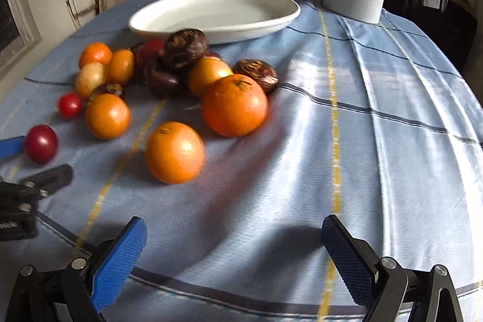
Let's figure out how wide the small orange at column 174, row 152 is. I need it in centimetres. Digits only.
3.5

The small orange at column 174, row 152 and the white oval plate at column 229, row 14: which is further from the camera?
white oval plate

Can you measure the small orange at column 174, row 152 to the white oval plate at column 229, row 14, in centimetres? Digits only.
30.6

